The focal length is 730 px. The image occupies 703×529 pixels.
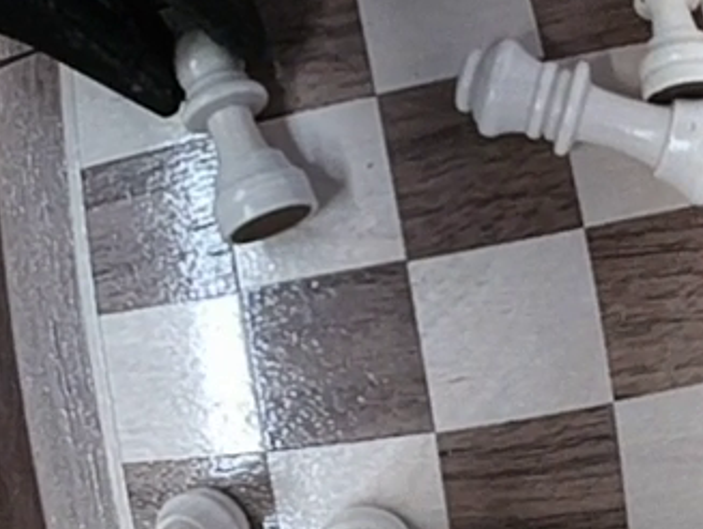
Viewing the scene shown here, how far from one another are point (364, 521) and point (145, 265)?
2.43 inches

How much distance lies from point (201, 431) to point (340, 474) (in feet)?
0.089

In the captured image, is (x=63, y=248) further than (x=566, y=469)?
Yes

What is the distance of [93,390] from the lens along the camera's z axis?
0.136 m

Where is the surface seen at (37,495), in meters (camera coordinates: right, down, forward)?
(-0.079, 0.059, 0.167)

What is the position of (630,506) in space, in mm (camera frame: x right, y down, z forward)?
(47, 41, 114)

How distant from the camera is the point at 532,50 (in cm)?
12.0

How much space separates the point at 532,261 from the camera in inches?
4.70

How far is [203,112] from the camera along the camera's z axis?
12.0 cm

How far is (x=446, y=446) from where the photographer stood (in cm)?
12.1

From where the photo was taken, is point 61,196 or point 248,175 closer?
point 248,175

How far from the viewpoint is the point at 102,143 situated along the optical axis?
0.138m

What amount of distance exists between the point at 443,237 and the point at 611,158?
0.032 meters

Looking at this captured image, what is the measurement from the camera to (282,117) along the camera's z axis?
0.426ft

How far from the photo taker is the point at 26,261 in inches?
5.56

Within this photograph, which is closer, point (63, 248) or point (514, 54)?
point (514, 54)

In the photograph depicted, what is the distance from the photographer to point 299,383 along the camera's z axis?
0.417ft

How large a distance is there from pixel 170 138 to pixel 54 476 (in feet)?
0.239

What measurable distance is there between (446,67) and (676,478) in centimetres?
8.1

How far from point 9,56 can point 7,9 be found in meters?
0.058

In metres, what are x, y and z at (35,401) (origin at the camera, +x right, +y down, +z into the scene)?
(-0.065, 0.029, 0.140)
